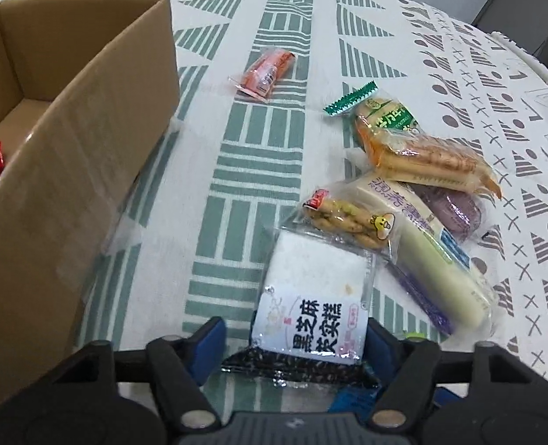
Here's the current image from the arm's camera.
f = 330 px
How far does point <63, 75> lie from the point of view of this shot in inches? Round it. Digits only.
Answer: 7
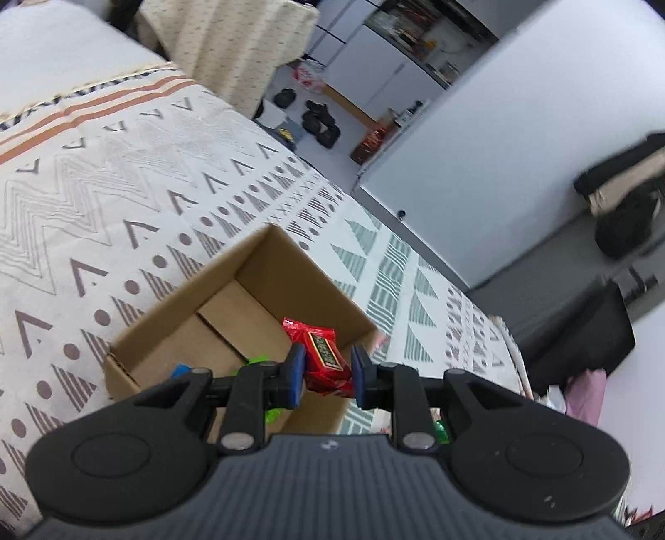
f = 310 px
How far does point <419, 20> lie from the point of view of this shot in inches? Round it. Digits only.
Answer: 79
